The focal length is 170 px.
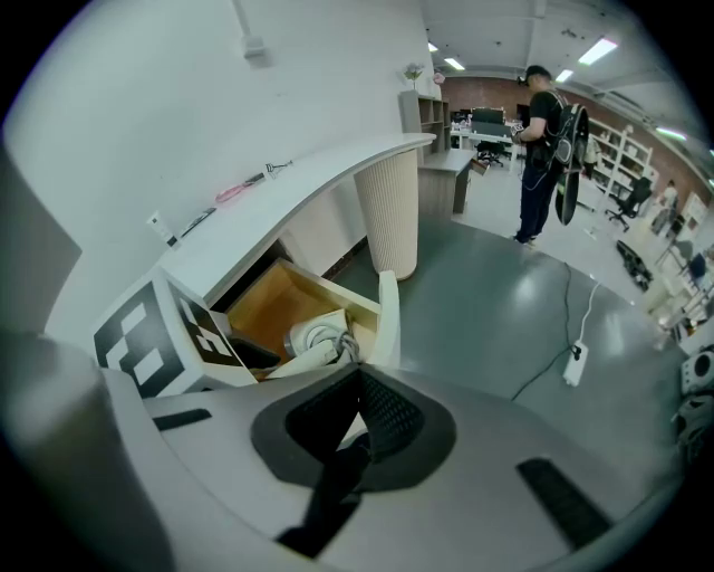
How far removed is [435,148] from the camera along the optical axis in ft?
4.291

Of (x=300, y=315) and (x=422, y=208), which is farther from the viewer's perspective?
(x=422, y=208)

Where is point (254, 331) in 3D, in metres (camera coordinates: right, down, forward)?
(-0.246, 0.113, 0.356)

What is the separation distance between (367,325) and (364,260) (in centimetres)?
92.3

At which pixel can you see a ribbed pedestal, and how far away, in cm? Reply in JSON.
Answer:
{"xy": [392, 212], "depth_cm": 67.5}

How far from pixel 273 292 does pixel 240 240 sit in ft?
0.682

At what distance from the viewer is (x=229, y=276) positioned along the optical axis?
153mm

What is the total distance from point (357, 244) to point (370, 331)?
3.362 ft

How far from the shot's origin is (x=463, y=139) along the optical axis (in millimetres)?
2357

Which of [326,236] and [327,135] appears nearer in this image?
[327,135]

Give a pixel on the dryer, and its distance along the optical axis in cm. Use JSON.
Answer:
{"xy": [315, 336], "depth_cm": 24.7}

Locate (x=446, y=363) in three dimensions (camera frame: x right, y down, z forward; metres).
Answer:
(0.401, 0.366, 0.680)

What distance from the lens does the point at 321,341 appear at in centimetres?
23.8

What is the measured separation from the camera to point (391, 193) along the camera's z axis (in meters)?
0.612

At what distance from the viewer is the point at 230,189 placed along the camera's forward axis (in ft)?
1.541

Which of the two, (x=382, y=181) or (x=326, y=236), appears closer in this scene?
(x=382, y=181)

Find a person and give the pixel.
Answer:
(547, 144)

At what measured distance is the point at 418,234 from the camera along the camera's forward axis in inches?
48.62

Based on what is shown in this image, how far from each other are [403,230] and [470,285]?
0.524 meters

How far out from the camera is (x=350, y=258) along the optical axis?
4.032ft
